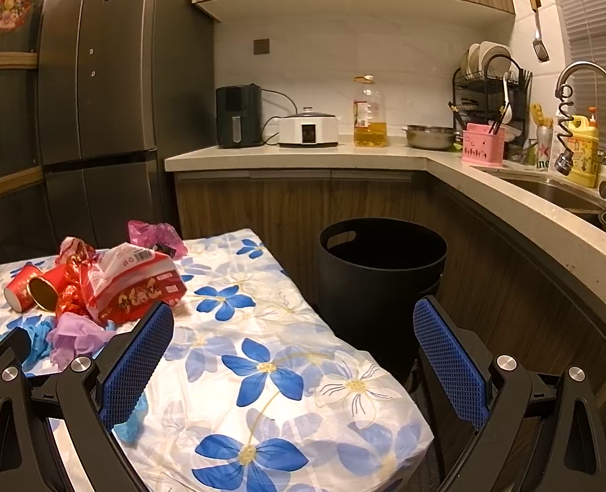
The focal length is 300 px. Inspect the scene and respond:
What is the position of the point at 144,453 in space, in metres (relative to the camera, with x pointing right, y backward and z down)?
(-0.152, -0.207, 0.211)

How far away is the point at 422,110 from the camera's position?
136.7 centimetres

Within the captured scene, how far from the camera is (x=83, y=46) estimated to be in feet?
2.395

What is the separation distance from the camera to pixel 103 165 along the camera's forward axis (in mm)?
937

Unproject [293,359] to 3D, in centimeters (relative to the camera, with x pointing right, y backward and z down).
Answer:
(-1.0, -34.3, 13.9)

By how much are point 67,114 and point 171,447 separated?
130.5 centimetres

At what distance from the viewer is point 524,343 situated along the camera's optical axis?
383 mm

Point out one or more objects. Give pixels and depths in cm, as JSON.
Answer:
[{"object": "green can", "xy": [543, 150], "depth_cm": 80.9}]

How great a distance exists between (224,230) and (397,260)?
0.747m

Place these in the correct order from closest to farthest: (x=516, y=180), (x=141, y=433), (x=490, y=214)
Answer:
(x=141, y=433) < (x=490, y=214) < (x=516, y=180)

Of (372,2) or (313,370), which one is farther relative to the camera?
(372,2)

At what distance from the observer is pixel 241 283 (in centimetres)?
51.5

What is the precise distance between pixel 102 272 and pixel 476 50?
1.513m

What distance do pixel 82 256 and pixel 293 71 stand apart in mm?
1348

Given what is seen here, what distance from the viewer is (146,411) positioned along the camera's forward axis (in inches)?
9.94

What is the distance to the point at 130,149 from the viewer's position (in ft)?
2.962

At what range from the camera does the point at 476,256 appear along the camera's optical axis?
0.614m

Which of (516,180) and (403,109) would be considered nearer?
(516,180)
